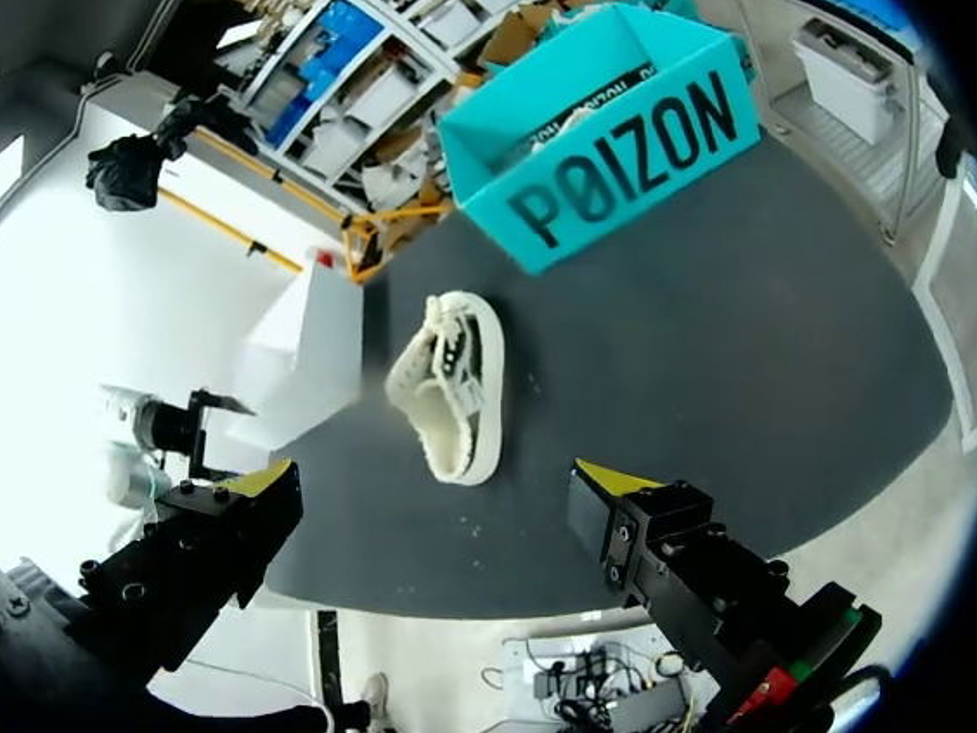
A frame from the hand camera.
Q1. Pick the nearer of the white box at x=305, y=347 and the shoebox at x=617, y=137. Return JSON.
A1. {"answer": "shoebox"}

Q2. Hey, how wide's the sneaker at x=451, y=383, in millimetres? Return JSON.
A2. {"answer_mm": 143}

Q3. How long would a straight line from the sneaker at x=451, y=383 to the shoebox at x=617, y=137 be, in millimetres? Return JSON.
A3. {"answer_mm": 323}

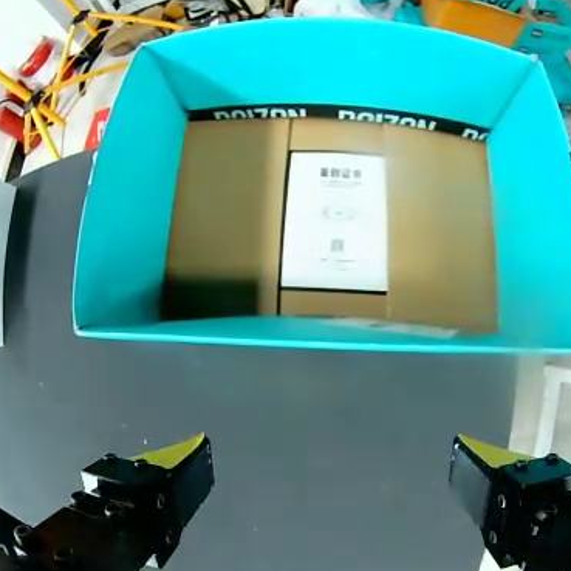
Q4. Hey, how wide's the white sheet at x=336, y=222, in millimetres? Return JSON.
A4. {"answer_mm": 111}

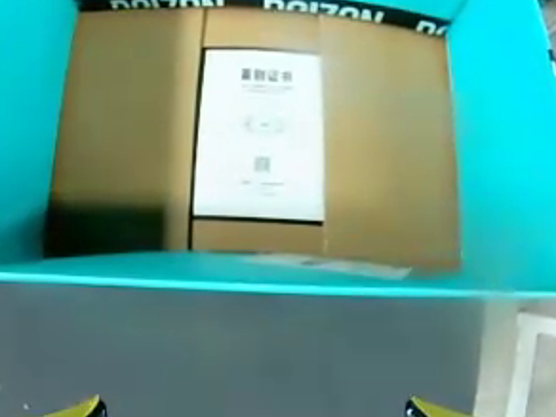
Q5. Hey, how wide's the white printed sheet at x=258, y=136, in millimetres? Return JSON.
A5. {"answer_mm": 111}

